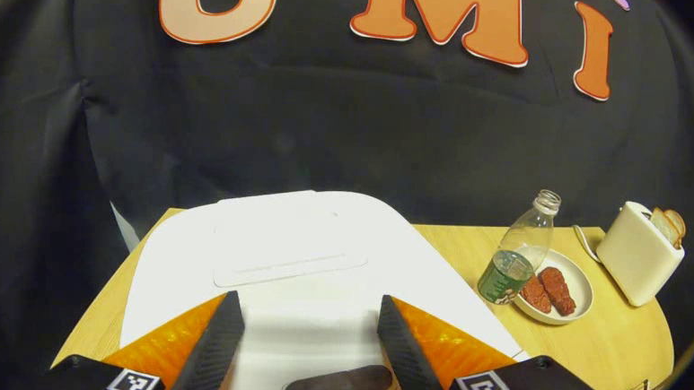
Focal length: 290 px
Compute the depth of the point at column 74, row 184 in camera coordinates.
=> 0.481 meters
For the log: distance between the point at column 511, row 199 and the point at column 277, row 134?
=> 0.538 meters
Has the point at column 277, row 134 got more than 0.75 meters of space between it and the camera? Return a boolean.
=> False
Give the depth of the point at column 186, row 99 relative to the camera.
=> 0.491 meters
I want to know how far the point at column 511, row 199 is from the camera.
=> 0.594 meters
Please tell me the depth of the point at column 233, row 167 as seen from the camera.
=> 0.567 meters
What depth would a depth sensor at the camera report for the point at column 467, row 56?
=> 0.423 meters
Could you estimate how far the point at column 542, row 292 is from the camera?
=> 0.357 meters
